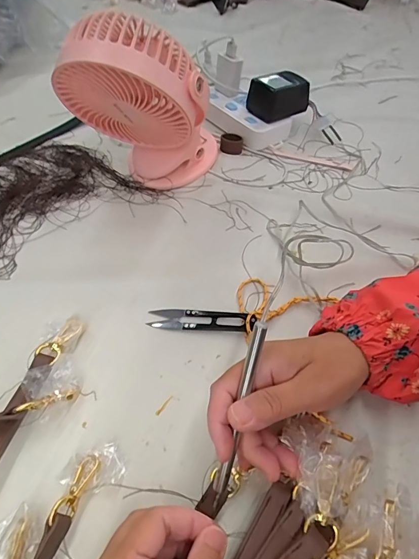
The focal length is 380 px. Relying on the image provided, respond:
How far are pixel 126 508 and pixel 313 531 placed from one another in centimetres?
13.1

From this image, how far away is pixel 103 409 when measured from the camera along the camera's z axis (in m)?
0.32

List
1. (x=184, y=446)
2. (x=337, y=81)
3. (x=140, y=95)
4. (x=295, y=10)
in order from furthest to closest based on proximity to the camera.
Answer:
(x=295, y=10), (x=337, y=81), (x=140, y=95), (x=184, y=446)

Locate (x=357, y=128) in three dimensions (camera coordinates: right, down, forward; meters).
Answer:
(0.213, -0.216, 0.542)

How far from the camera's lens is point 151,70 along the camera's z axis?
1.041 ft

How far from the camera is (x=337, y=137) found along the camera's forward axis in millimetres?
518

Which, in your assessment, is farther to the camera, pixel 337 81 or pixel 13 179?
pixel 337 81

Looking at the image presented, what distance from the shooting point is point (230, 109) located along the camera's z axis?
1.686 feet

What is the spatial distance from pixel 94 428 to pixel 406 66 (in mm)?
719

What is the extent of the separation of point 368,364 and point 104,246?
286 millimetres

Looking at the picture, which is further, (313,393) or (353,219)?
(353,219)

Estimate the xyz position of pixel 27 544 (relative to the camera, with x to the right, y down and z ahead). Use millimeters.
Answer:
(-121, 176, 250)

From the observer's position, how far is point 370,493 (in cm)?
27.8

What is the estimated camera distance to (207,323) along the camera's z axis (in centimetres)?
35.8

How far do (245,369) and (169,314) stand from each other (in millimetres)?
135

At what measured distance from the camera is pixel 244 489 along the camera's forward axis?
277mm

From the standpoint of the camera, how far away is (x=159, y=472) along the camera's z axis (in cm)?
28.9

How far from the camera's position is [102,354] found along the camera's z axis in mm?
342

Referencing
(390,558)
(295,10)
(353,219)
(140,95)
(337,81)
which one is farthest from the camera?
(295,10)

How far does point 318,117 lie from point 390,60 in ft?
0.87

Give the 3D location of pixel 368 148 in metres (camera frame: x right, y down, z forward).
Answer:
(0.217, -0.178, 0.516)

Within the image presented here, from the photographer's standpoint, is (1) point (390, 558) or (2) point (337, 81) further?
(2) point (337, 81)

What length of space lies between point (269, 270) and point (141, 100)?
204mm
